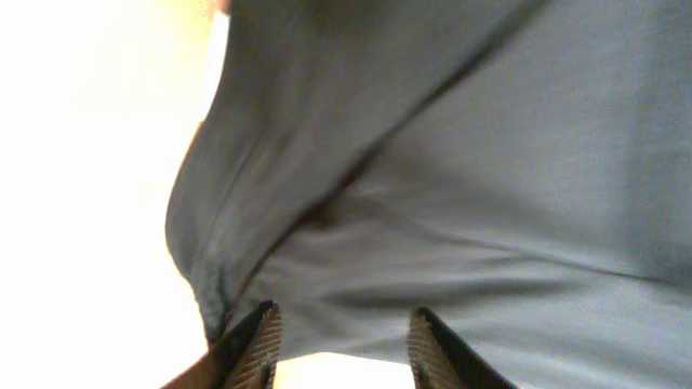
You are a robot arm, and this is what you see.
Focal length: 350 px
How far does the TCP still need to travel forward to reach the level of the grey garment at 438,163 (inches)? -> about 1.7 in
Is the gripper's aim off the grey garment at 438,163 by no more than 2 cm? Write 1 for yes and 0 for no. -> 0
